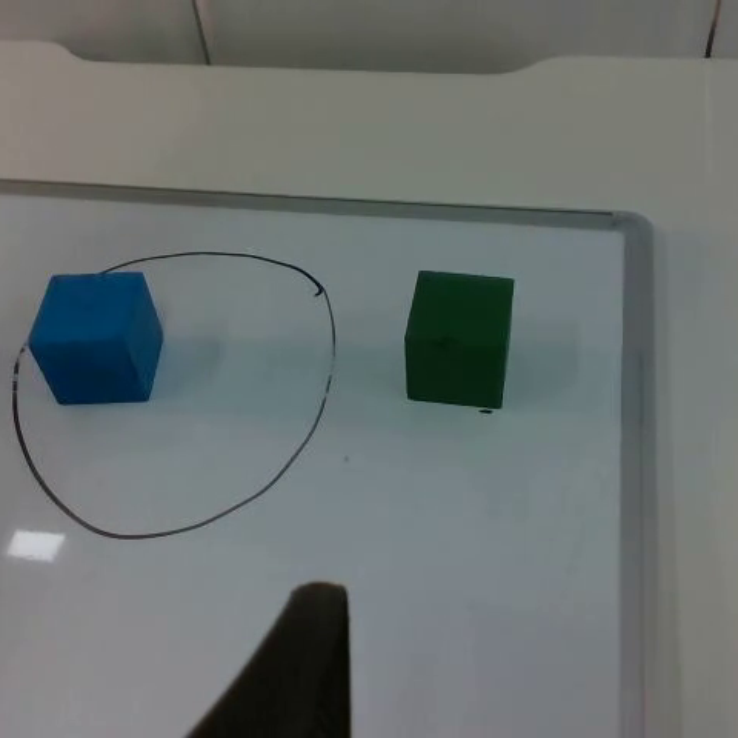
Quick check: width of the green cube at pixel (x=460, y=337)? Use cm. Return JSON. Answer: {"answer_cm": 4.9}
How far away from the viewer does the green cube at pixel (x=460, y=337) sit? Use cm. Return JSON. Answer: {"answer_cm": 45.1}
